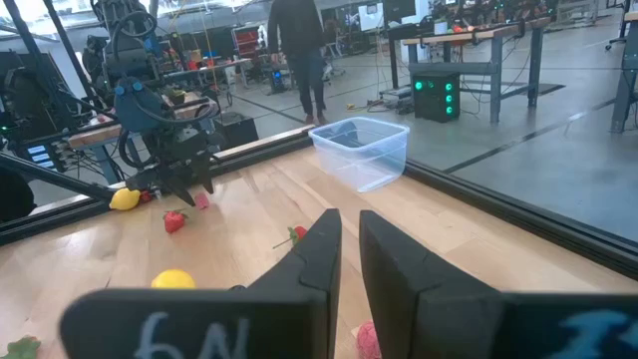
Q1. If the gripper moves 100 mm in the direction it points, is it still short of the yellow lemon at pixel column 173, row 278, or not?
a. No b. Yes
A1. b. Yes

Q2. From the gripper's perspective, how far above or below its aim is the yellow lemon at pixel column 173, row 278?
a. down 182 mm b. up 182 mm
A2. a. down 182 mm

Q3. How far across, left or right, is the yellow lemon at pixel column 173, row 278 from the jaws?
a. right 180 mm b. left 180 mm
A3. b. left 180 mm

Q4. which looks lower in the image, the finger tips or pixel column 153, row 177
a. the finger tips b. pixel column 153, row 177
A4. a. the finger tips

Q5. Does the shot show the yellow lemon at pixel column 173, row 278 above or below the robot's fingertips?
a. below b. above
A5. a. below

